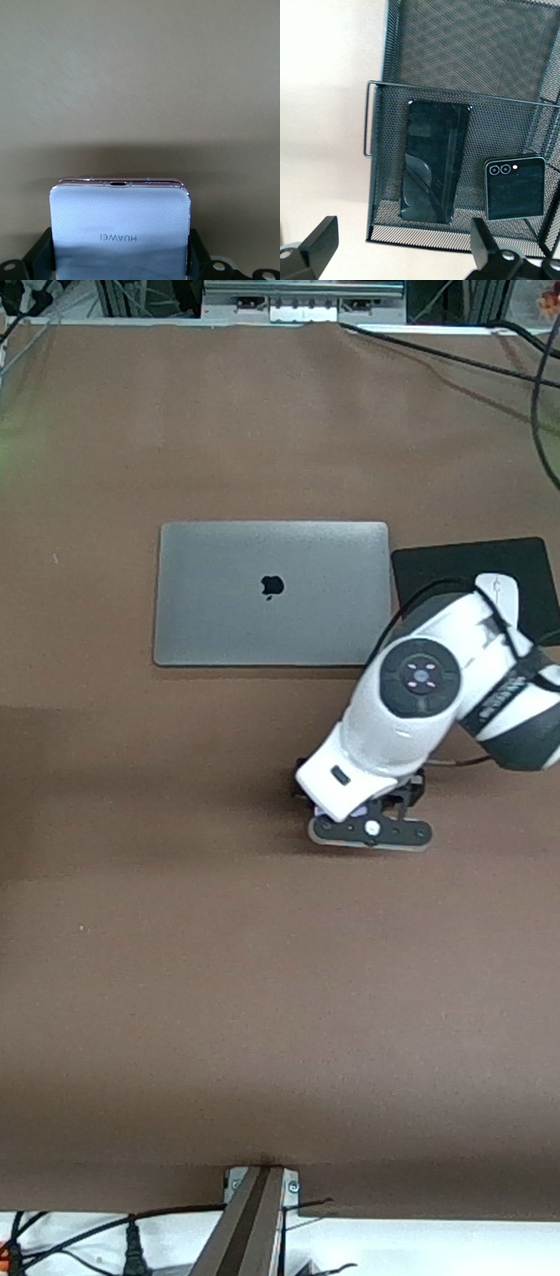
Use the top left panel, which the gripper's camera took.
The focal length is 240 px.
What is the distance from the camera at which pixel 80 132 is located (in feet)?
0.52

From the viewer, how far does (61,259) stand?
13.1 cm

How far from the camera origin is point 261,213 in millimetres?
177

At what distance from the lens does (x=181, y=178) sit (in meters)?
0.17

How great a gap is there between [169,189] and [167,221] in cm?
1.7

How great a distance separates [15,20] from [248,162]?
178mm

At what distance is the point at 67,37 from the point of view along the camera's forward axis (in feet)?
0.50

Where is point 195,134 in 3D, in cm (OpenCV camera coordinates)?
(3.8, -0.4, 16.6)

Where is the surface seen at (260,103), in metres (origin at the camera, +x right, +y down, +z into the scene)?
(0.084, -0.025, 0.170)

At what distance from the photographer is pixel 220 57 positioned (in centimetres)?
16.3

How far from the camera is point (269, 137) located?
17.3cm

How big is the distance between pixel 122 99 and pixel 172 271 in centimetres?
10.6

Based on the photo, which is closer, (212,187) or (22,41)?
(22,41)

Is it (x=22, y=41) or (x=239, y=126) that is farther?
(x=239, y=126)

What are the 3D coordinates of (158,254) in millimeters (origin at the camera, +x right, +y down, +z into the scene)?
(10, 62, 130)

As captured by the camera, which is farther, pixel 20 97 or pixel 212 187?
pixel 212 187

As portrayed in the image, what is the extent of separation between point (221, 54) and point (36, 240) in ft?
0.57

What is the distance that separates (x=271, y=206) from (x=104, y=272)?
0.13m

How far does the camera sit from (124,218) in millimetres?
127

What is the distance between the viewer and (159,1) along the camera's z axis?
0.16 m

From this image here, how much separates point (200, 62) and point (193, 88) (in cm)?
1.8
